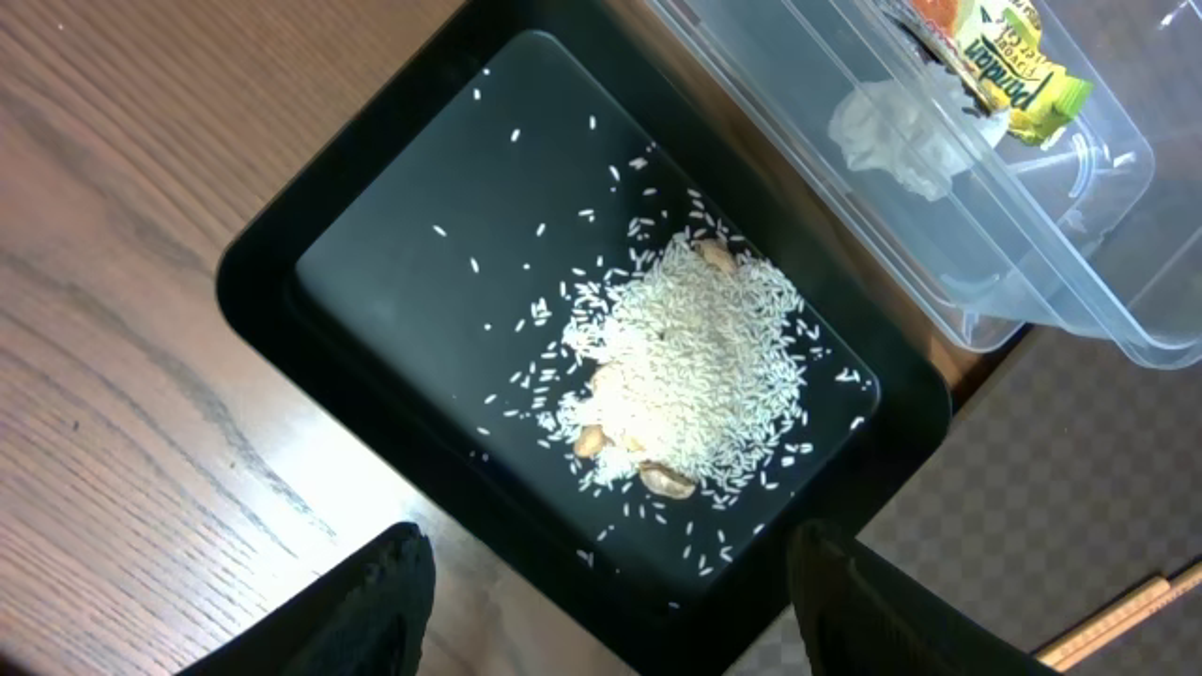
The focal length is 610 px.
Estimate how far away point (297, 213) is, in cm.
24.0
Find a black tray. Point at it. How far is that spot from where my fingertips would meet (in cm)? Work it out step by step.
Where the fingertips would meet: pixel (599, 554), depth ≈ 9.5 cm
Black tray: pixel (357, 299), depth ≈ 27.1 cm
Forward = object depth - fingertip depth = 27.1 - 9.5 = 17.6 cm
Right of the fingertips ≈ -10.9 cm
Down from the fingertips ≈ -5.1 cm
Straight-line distance = sqrt(forward^2 + right^2 + down^2) = sqrt(17.6^2 + (-10.9)^2 + (-5.1)^2) = 21.3 cm
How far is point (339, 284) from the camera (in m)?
0.269
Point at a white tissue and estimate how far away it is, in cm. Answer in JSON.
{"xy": [891, 138], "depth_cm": 24.2}
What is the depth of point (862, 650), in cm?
7.3
